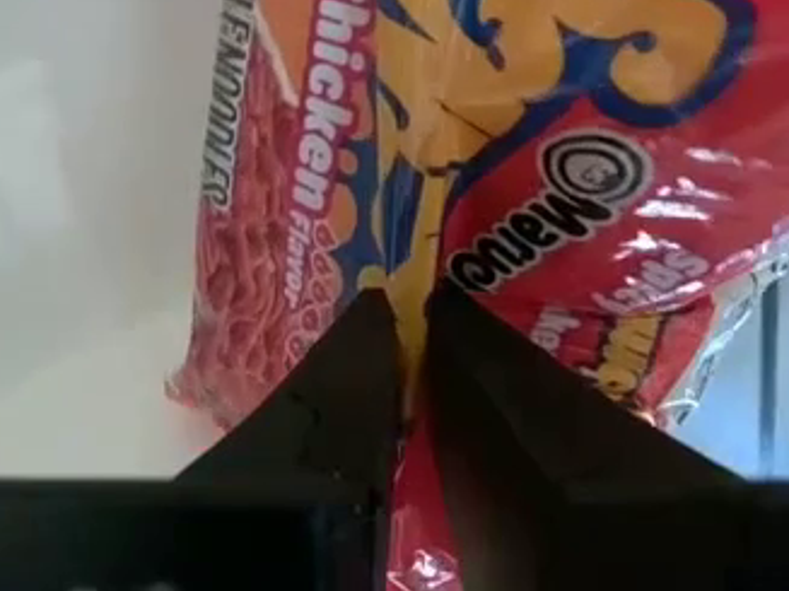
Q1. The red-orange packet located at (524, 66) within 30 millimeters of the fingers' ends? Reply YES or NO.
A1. NO

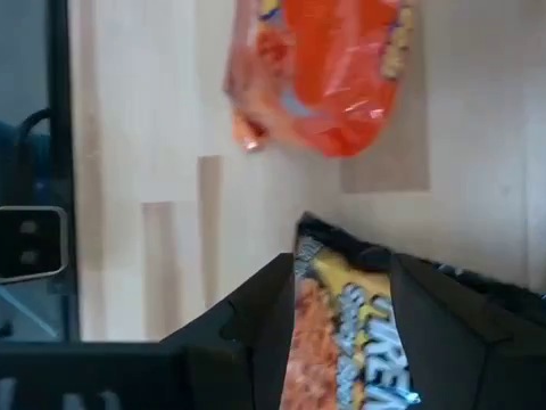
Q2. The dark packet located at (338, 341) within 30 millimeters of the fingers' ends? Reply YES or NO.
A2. NO

